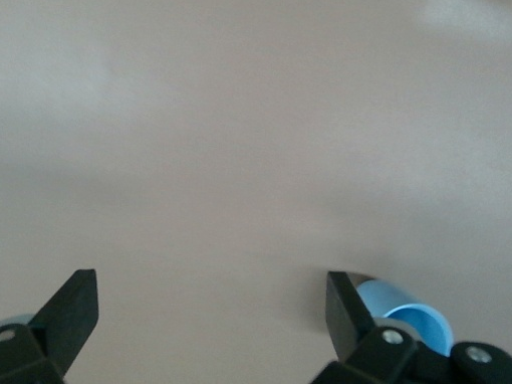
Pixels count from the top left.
the blue cup located at (386, 301) alignment move from the tool axis:
16.2 cm right and 11.3 cm down
the blue cup located at (386, 301) ahead of fingertips along the approach axis:
21.9 cm
